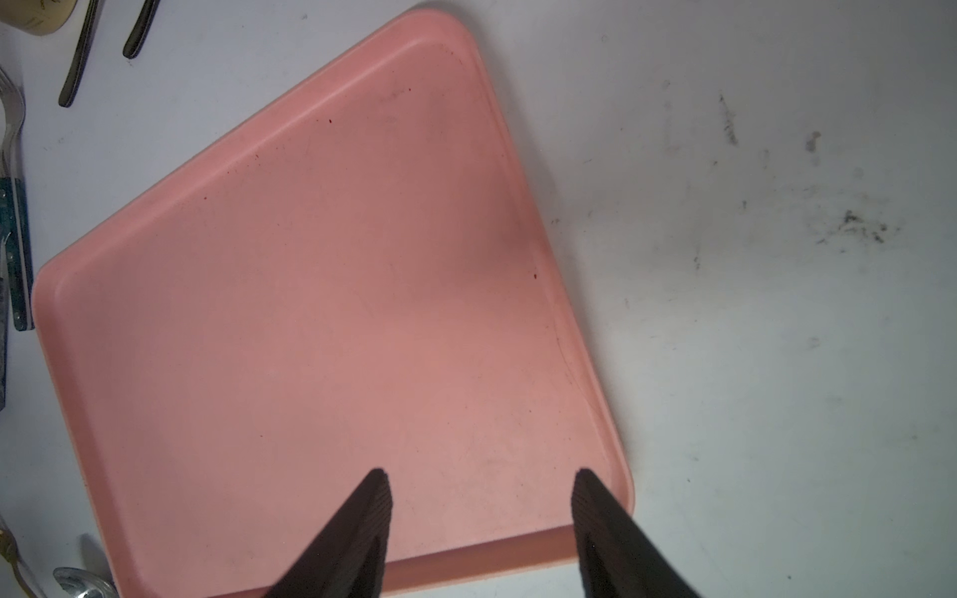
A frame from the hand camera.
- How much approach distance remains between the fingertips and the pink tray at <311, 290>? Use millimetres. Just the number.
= 123
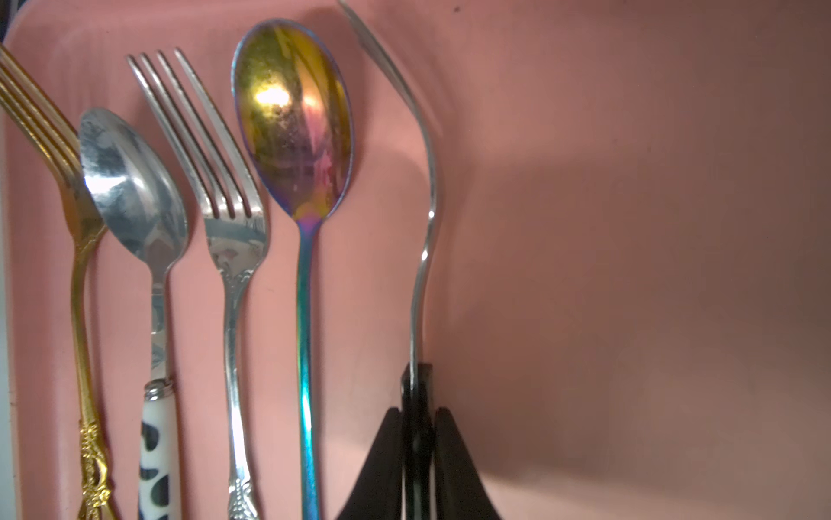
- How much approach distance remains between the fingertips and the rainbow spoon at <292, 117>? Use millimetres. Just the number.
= 31
